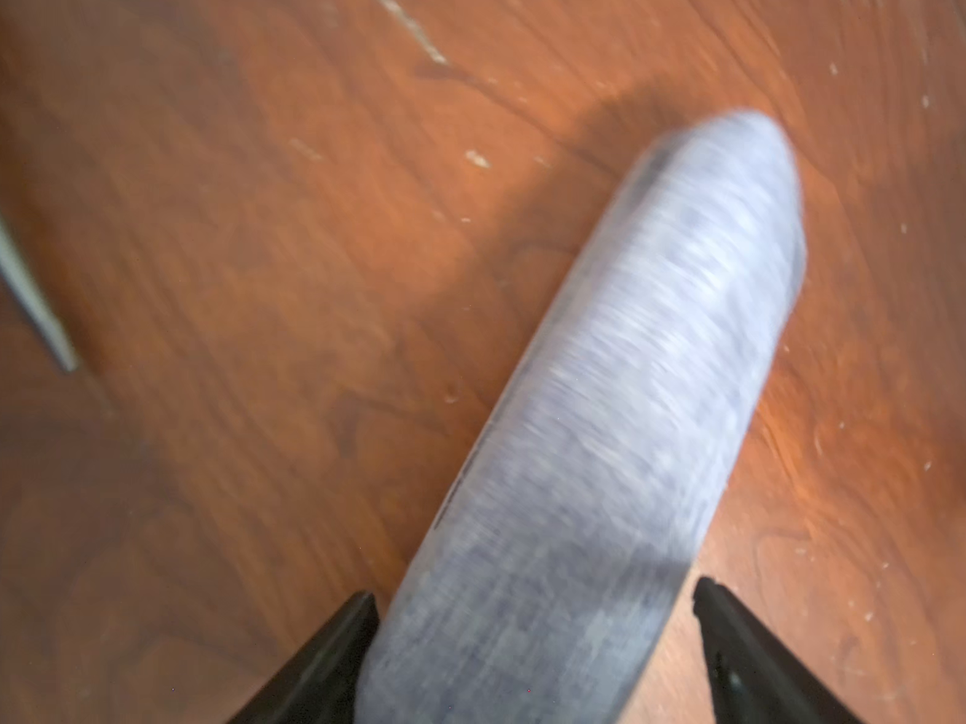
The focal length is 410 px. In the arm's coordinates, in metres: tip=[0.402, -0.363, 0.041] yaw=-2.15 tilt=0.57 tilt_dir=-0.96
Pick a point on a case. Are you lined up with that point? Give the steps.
Case: at (633, 370)
Where the gripper would land: (545, 596)
Gap right in the picture ≈ 0.016 m
Gap up in the picture ≈ 0.049 m
Picture right, in the arm's axes = (cos(yaw), sin(yaw)) = (cos(-2.15), sin(-2.15)) = (-0.547, -0.837)
Picture up, in the arm's axes = (-sin(yaw), cos(yaw)) = (0.837, -0.547)
Move = gap right × picture right + gap up × picture up = 0.016 × (-0.547, -0.837) + 0.049 × (0.837, -0.547) = (0.032, -0.040) m
Goal = tip + move = (0.402, -0.363) + (0.032, -0.040) = (0.434, -0.403) m
Length of the move = √(0.032² + (-0.040)²) = 0.051 m
Lined up (within 0.02 m)? 0.051 ≥ 0.02, so no
